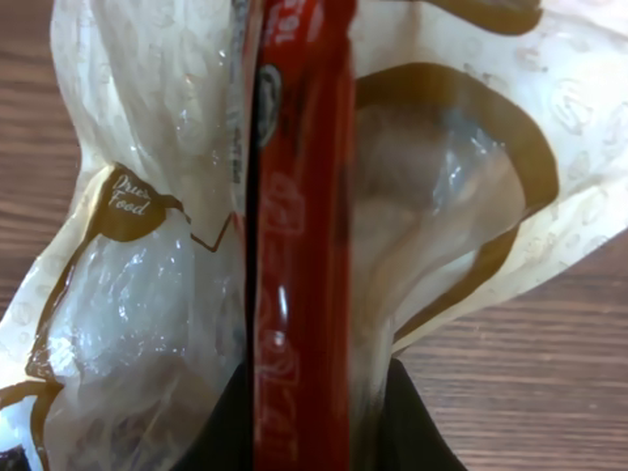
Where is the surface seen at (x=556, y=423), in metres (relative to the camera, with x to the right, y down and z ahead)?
(0.095, 0.073, 0.166)

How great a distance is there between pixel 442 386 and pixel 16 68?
191 millimetres

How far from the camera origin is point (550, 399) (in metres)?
0.164

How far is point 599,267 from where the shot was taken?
0.158m

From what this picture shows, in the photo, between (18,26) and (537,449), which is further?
(537,449)

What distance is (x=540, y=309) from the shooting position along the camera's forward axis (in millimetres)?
160

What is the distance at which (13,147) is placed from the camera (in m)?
0.146

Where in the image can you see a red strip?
(301, 236)

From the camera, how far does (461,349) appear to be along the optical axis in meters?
0.161

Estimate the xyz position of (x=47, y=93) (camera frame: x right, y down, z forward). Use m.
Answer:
(-0.092, -0.049, 0.145)

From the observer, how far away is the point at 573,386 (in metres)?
0.164

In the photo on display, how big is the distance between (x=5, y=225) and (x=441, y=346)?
0.165 metres

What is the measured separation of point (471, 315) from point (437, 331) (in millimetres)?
14

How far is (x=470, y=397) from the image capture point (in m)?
0.163

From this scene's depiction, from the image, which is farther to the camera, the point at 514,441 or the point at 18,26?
the point at 514,441

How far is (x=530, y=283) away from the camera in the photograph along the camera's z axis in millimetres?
157

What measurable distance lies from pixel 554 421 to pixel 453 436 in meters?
0.040
